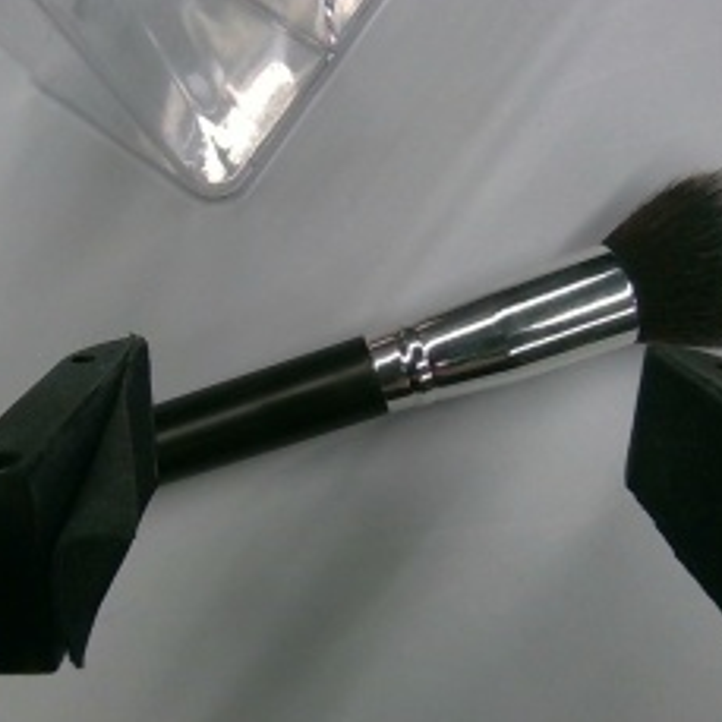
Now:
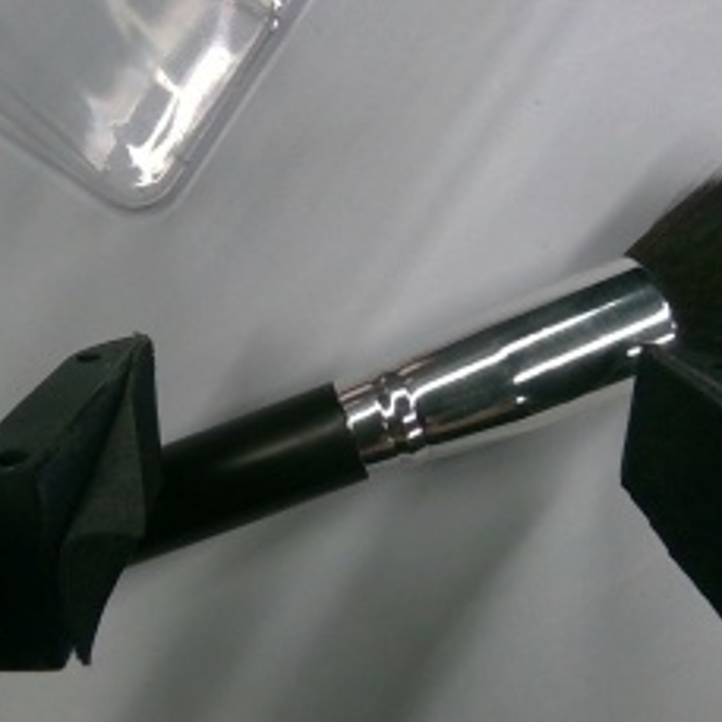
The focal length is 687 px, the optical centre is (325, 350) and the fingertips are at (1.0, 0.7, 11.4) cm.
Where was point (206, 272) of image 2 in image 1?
[266, 250]
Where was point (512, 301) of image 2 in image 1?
[511, 276]
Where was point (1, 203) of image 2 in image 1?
[107, 191]
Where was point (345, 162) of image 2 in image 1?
[382, 166]
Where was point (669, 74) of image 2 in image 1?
[648, 101]
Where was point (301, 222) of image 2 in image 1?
[344, 212]
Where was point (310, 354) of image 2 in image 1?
[347, 315]
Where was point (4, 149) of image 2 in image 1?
[111, 149]
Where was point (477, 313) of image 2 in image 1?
[484, 285]
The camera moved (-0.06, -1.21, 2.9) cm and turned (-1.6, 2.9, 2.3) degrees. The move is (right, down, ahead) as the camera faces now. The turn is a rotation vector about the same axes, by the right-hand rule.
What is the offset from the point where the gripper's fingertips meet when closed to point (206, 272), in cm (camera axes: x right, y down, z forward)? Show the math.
Match in image 1: (266, 250)
Lens distortion: small
With the camera's turn undone = (266, 250) rotated by (1.6, -2.9, -2.3) degrees = (226, 233)
Shift in y = 233 - 272 = -39 px
Pixels from centre = 233 - 350 = -117 px
Depth = (focal length * move down - pixels from centre * move ahead) / shift = (687 * (-1.21) - (-117) * 2.9) / (-39) = (-831.27 - (-339.3)) / (-39) = -491.97 / (-39) = 12.6 cm
Right of the camera = (x - centre x) * depth / focal length = (206 - 325) * 12.6 / 687 = -2.2 cm
Down from the camera = (y - centre y) * depth / focal length = (272 - 350) * 12.6 / 687 = -1.4 cm
From the fingertips = (right, down, depth) - fingertips = (-2.2, -1.4, 12.6) - (1.0, 0.7, 11.4) = (-3.2, -2.1, 1.2) cm
Would the fingertips close on that exact spot? no
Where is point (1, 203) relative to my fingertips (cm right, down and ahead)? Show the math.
Match in image 1: (107, 191)
Lens distortion: small
With the camera's turn undone = (107, 191) rotated by (1.6, -2.9, -2.3) degrees = (60, 177)
Shift in x = 60 - 1 = 59 px
Pixels from centre = 60 - 325 = -265 px
Depth = (focal length * move right - pixels from centre * move ahead) / shift = (687 * (-0.06) - (-265) * 2.9) / 59 = (-41.22 - (-768.5)) / 59 = 727.28 / 59 = 12.3 cm
Right of the camera = (x - centre x) * depth / focal length = (1 - 325) * 12.3 / 687 = -5.8 cm
Down from the camera = (y - centre y) * depth / focal length = (203 - 350) * 12.3 / 687 = -2.6 cm
From the fingertips = (right, down, depth) - fingertips = (-5.8, -2.6, 12.3) - (1.0, 0.7, 11.4) = (-6.8, -3.3, 0.9) cm
Would the fingertips close on that exact spot? no
